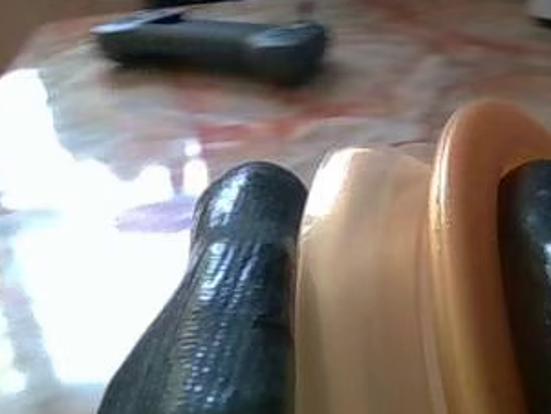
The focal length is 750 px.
Compare the depth of pixel 409,378 and pixel 127,294. Which is farther?
Pixel 127,294.

By how much does the camera's distance to pixel 385,213 exceed its distance to pixel 185,330? A rough figure will do. Write numbers in words.
Two centimetres.

Compute the depth of pixel 8,396 in camera coordinates. A rough figure will do. Write numbers in words.
Thirty centimetres.

Check whether pixel 520,94 lies at a greater depth than pixel 544,321. Answer yes or no.
Yes.

distance pixel 127,294 and pixel 8,396
A rough figure will do. Write numbers in words.
Seven centimetres.

Estimate how far pixel 520,94 lies from pixel 544,321 in the physical scene. A rough figure will do. Write numbers in words.
Forty-eight centimetres.

